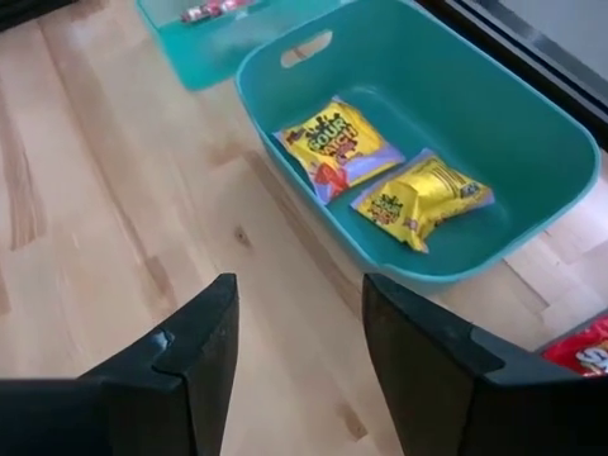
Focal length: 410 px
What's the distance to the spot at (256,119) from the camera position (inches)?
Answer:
Approx. 11.8 inches.
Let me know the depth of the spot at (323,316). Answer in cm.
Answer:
Approx. 27.7 centimeters.
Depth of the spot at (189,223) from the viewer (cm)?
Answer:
Approx. 31.1 centimeters.
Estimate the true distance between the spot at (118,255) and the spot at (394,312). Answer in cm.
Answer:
Approx. 26.4 centimeters.
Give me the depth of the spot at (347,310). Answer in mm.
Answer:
Approx. 279 millimeters.
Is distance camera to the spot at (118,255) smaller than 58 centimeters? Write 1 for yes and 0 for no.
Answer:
1
